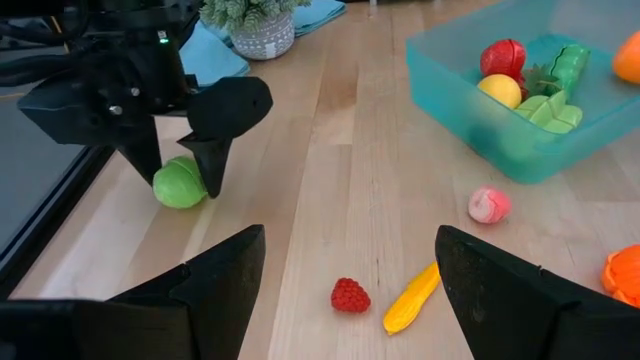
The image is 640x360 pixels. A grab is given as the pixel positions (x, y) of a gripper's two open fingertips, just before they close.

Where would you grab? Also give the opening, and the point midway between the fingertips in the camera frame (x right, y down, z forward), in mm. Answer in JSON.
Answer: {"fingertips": [[452, 189], [527, 230]], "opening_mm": 63, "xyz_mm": [134, 21, 262]}

